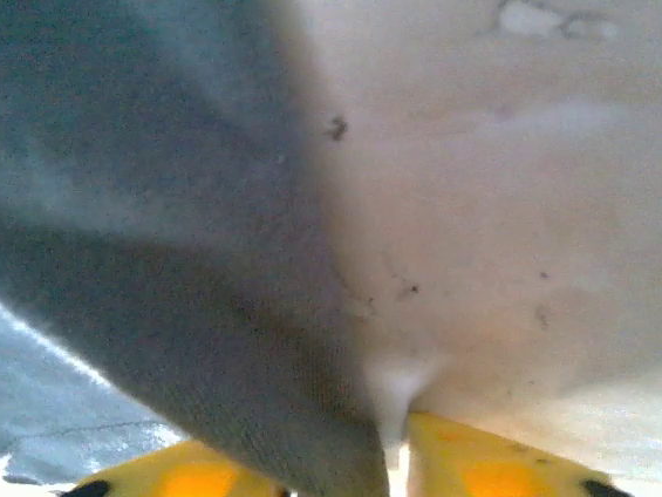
Operator: Give the depth of the surface at <291, 285> relative to the camera. (Unit: cm) A rough figure will do. Tell me briefly.
Robot: About 8 centimetres from the camera.
Operator: Compute the depth of the surface at <31, 185> in camera coordinates. (Unit: cm) A rough figure will do. Tell me briefly.
Robot: The camera is 7 centimetres from the surface at <31, 185>.
Operator: What distance is there between the surface at <222, 267> and the surface at <291, 285>, in cm? A rough figure will do. Tell me briefly.
Robot: They're about 1 centimetre apart.
Operator: distance from camera to the surface at <222, 267>, in cm? A rough figure will do. Tell me briefly.
Robot: Depth: 8 centimetres.
Operator: Quick one: depth of the surface at <61, 435>, in cm? A rough figure will do. Tell me briefly.
Robot: Approximately 13 centimetres.
